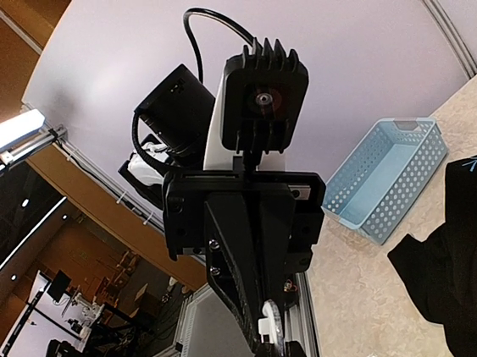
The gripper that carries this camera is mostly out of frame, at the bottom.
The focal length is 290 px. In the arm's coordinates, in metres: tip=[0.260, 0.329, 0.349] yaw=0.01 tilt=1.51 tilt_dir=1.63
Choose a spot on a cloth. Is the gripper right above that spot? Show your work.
Cloth: pixel (473, 278)
Going straight down, the gripper lands: below the picture
Gap right in the picture ≈ 0.101 m
Gap up in the picture ≈ 0.141 m
Picture right, in the arm's axes = (cos(yaw), sin(yaw)) = (cos(0.01), sin(0.01)) = (1.000, 0.010)
Picture up, in the arm's axes = (-sin(yaw), cos(yaw)) = (-0.010, 1.000)
Move = gap right * picture right + gap up * picture up = 0.101 * (1.000, 0.010) + 0.141 * (-0.010, 1.000) = (0.100, 0.142) m
New position = tip + move = (0.260, 0.329) + (0.100, 0.142) = (0.360, 0.471) m
Distance to move = sqrt(0.100^2 + 0.142^2) = 0.174 m
Lined up (within 0.02 m)? 0.174 >= 0.02, so no
